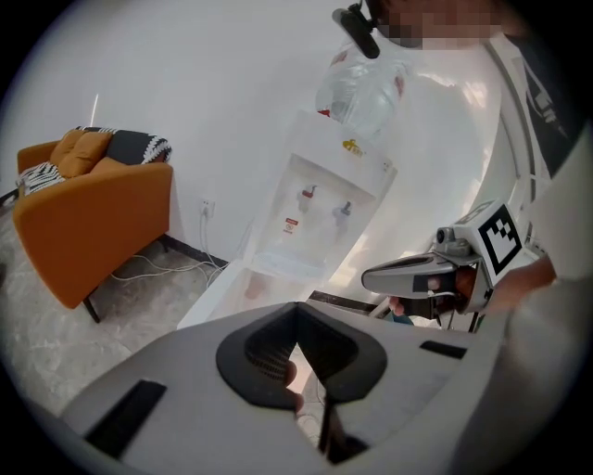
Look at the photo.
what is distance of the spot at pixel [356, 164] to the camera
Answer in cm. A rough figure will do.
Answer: The spot at pixel [356, 164] appears at a camera distance of 29 cm.
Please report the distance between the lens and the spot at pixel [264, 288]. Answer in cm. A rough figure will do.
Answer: The camera sees the spot at pixel [264, 288] at a depth of 66 cm.
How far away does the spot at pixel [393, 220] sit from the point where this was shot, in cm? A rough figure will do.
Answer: The spot at pixel [393, 220] is at a depth of 66 cm.
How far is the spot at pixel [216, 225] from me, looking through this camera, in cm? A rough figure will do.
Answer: Seen from the camera, the spot at pixel [216, 225] lies at a depth of 67 cm.
